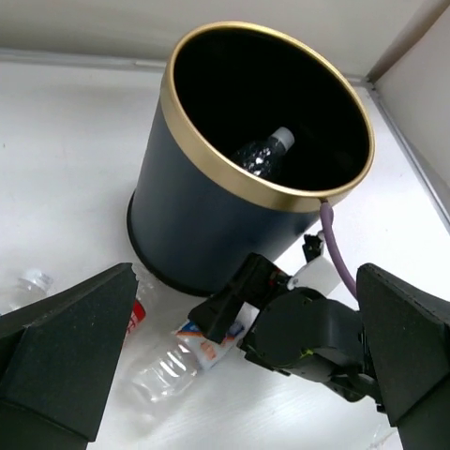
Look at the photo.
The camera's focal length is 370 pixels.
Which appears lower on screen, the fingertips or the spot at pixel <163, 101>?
the fingertips

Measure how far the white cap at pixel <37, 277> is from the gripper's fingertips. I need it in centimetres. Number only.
39.0

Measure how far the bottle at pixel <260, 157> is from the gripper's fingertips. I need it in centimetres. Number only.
34.9

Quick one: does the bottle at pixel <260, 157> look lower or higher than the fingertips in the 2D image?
higher

